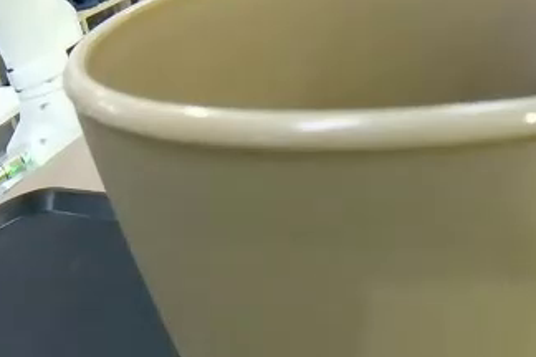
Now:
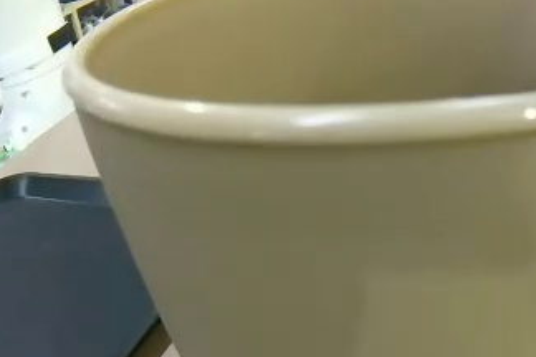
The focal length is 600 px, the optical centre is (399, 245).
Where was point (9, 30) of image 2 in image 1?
[25, 41]
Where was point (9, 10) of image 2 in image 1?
[28, 23]
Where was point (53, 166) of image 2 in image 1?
[78, 181]
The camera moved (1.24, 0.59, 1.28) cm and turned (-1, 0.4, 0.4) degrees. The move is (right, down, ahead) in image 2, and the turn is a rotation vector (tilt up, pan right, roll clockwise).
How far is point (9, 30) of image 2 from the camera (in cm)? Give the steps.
Match in image 1: (25, 41)
Lens distortion: too large to triangulate
Depth ≈ 56.4 cm
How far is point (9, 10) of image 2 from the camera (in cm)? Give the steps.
Match in image 1: (28, 23)
Lens distortion: too large to triangulate
Depth ≈ 54.9 cm
